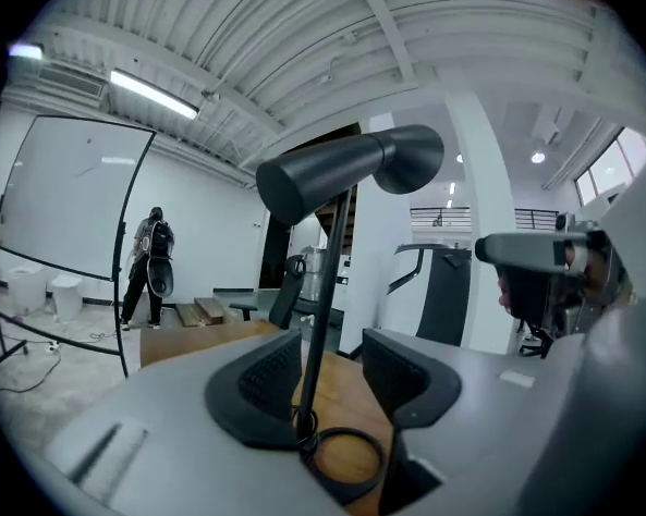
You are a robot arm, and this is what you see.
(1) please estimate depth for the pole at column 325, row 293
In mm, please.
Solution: 123 mm.
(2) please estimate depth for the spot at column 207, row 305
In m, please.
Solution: 2.374 m.
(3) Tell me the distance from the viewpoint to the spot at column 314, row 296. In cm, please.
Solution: 250.8 cm.
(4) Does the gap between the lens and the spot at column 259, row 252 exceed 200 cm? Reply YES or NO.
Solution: YES.
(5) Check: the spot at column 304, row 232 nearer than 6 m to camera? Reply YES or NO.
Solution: YES.
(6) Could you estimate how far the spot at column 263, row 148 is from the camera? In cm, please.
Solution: 210.0 cm.
